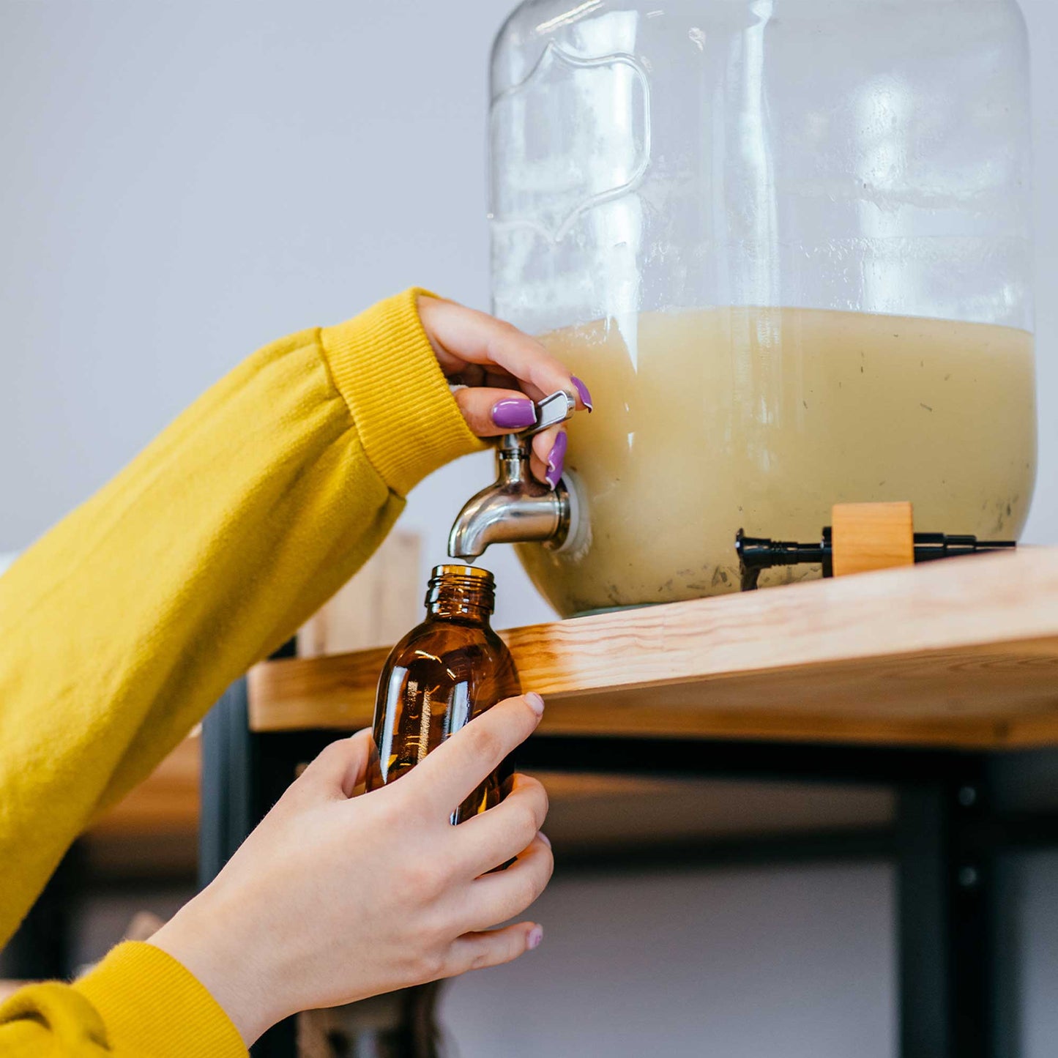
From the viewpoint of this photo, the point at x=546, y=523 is 33.2 inches away.
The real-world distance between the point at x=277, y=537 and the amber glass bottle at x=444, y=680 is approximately 7.7 inches.
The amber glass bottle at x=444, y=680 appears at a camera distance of 30.7 inches.
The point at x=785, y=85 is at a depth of 32.4 inches.
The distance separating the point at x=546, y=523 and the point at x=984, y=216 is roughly 9.0 inches.
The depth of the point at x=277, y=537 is 37.3 inches.
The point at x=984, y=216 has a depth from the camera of 33.7 inches.
